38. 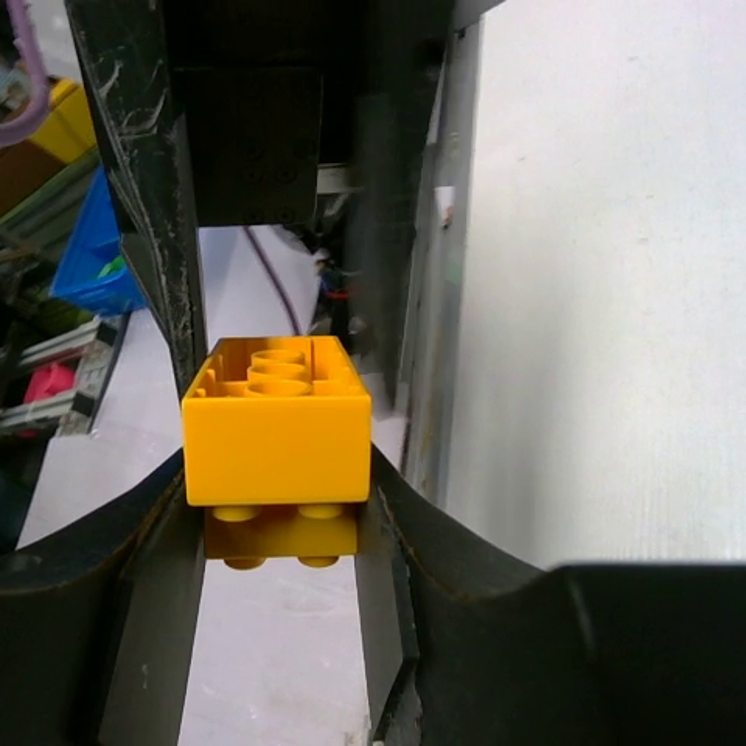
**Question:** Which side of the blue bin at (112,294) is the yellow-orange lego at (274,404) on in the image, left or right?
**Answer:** right

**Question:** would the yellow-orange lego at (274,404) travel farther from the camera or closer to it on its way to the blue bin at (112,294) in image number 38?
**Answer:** farther

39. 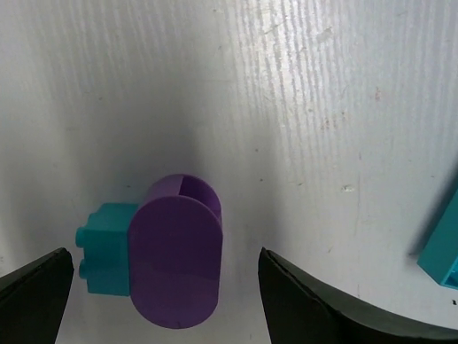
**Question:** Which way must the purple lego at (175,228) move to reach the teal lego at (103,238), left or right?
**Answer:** left

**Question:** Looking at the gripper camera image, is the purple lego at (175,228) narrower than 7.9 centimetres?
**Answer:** yes

